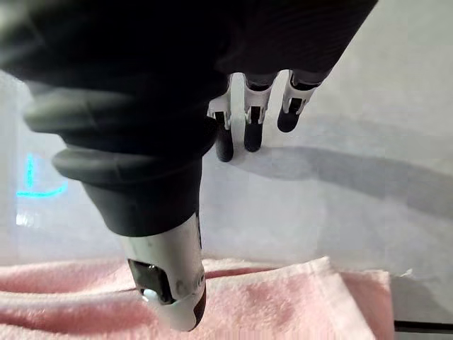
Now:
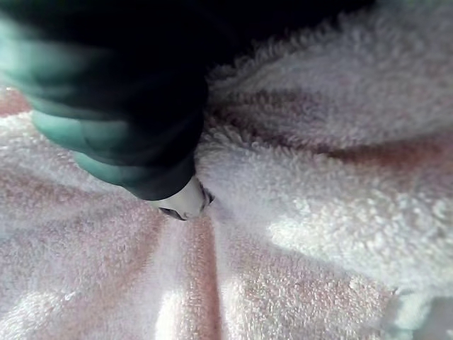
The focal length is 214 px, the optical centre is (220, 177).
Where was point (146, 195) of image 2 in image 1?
moved
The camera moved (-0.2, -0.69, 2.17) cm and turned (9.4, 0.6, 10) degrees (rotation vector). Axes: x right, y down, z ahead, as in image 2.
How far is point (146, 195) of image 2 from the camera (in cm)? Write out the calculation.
Same point in image 1: it moved, so can't triangulate
Depth by eye ≈ 7.0 cm
